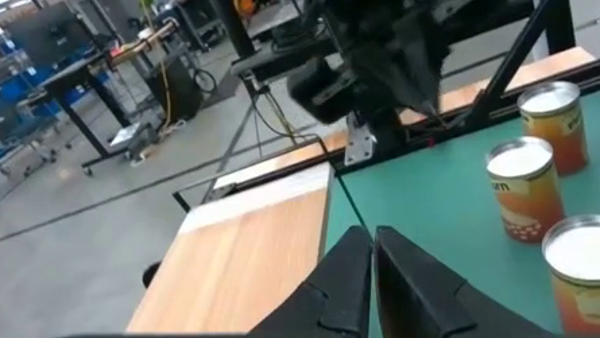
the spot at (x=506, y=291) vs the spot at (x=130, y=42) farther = the spot at (x=130, y=42)
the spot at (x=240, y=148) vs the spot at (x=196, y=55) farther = the spot at (x=196, y=55)
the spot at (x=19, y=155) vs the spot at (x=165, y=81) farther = the spot at (x=19, y=155)
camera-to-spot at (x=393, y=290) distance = 0.3 feet
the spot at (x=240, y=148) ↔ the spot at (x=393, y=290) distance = 10.9 feet
